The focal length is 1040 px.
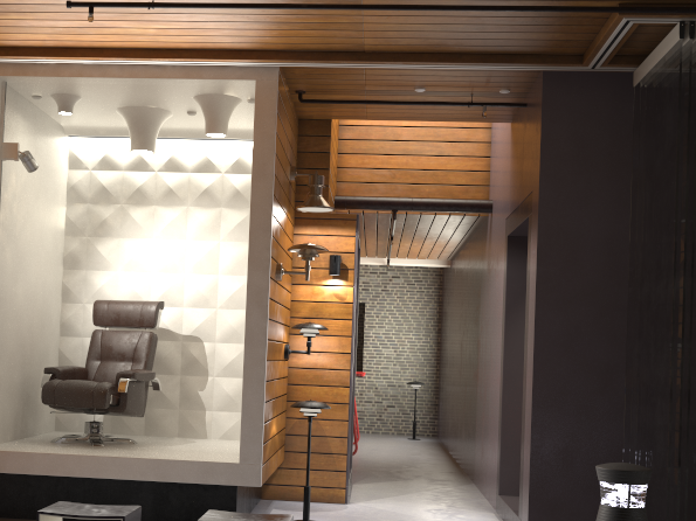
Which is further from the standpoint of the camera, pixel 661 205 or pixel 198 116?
pixel 198 116

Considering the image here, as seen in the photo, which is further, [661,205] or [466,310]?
[466,310]

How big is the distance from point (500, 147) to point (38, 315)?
411 cm

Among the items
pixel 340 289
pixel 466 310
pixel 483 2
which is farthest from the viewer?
pixel 466 310

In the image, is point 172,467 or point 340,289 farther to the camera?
point 340,289

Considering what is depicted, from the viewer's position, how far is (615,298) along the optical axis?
6.65 meters

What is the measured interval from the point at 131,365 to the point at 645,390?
12.3ft

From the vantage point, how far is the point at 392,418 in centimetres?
1594

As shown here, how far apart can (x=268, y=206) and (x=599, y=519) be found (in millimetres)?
2793

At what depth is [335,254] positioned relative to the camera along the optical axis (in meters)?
8.31

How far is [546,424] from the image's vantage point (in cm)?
659

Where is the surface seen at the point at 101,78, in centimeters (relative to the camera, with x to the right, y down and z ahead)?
(-161, -119, 676)

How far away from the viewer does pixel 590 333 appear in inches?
261

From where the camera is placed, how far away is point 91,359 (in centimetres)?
778

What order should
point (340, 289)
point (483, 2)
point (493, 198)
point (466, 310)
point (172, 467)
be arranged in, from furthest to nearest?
point (466, 310) > point (493, 198) > point (340, 289) > point (172, 467) > point (483, 2)

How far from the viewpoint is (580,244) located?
669 cm

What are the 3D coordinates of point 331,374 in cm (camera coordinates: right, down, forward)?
(-13, 91, 822)

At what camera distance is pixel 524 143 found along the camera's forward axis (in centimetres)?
750

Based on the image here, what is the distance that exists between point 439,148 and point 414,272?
647cm

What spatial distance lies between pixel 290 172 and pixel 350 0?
236cm

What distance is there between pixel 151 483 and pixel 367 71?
307 centimetres

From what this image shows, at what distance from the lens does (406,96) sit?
24.9 ft

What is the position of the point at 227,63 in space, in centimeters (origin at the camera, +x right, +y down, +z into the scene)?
(-77, -125, 662)
